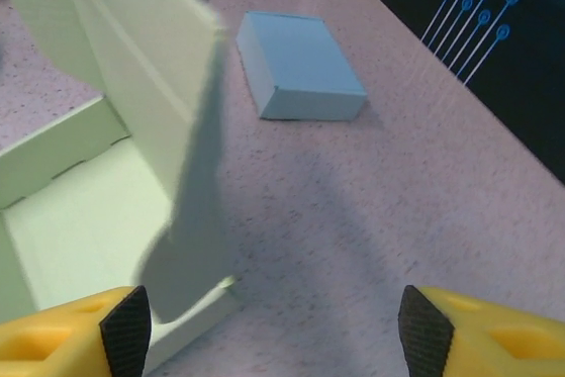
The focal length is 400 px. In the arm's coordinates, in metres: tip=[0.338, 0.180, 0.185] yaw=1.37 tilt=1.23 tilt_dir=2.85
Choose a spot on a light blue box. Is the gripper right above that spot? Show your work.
Light blue box: at (302, 79)
Spot straight below the gripper: below the picture
Error right in the picture ≈ 0.066 m
Error up in the picture ≈ 0.299 m
Picture right, in the arm's axes = (cos(yaw), sin(yaw)) = (cos(1.37), sin(1.37)) = (0.199, 0.980)
Picture up, in the arm's axes = (-sin(yaw), cos(yaw)) = (-0.980, 0.199)
Move = error right * picture right + error up * picture up = 0.066 * (0.199, 0.980) + 0.299 * (-0.980, 0.199) = (-0.280, 0.124) m
Target = tip + move = (0.338, 0.180) + (-0.280, 0.124) = (0.058, 0.304) m
Length of the move = sqrt((-0.280)^2 + 0.124^2) = 0.306 m
Lined up (within 0.02 m)? 0.306 >= 0.02, so no
